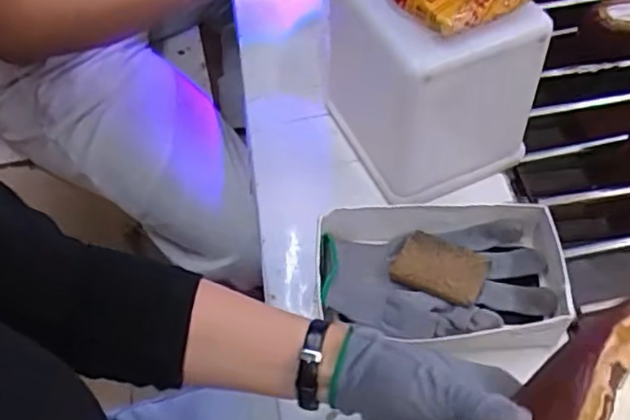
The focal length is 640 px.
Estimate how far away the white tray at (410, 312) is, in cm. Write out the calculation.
Endpoints: (319, 275), (566, 275)
True span ≈ 19.6 cm
Span in the image = 566 − 319 = 247 px
Depth = focal length × true span / span in the image = 640 × 19.6 / 247 = 50.8 cm
